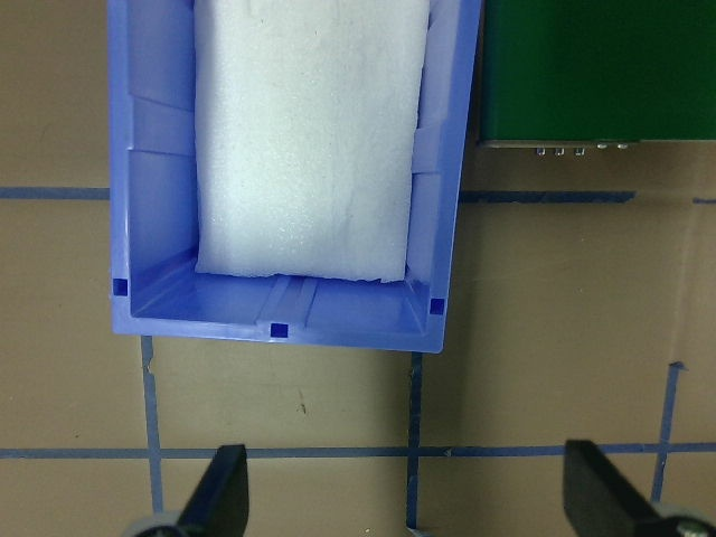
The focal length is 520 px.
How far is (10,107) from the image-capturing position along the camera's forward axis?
16.17 inches

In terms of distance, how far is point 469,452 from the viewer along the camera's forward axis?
488 millimetres

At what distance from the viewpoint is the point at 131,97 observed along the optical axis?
11.25 inches

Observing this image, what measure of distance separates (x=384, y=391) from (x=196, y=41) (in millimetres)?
323

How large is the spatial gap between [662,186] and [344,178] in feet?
0.905

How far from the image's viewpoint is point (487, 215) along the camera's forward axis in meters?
0.443

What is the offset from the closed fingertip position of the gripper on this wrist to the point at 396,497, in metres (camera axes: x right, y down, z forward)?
(0.022, 0.159, 0.334)

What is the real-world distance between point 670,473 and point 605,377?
126mm

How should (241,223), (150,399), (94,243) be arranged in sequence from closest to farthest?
(241,223)
(94,243)
(150,399)

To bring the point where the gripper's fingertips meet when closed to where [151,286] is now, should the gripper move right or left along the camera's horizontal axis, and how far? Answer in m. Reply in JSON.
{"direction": "left", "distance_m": 0.147}

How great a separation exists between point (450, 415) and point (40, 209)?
39.6 centimetres

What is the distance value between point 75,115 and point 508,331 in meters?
0.405

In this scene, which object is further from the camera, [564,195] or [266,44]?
[564,195]

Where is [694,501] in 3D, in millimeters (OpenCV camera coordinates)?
(329, 229, 510)

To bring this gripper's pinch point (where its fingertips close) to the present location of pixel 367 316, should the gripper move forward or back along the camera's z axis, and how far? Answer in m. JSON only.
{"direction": "forward", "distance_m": 0.186}

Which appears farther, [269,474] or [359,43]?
[269,474]

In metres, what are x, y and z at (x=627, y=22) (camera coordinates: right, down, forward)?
(0.180, -0.168, 0.350)

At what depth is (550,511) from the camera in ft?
1.656

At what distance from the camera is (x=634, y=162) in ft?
1.439

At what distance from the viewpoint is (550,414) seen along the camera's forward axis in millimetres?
483

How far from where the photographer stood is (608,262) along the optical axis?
1.495 feet

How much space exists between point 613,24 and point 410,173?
169 mm

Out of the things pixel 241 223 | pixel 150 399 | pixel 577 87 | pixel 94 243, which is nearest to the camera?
pixel 577 87

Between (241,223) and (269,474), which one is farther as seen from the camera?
(269,474)

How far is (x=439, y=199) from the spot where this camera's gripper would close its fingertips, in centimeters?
18.2

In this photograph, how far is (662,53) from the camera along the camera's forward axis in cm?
35.5

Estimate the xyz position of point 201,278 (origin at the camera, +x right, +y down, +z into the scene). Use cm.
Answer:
(-12.2, 0.6, 39.8)
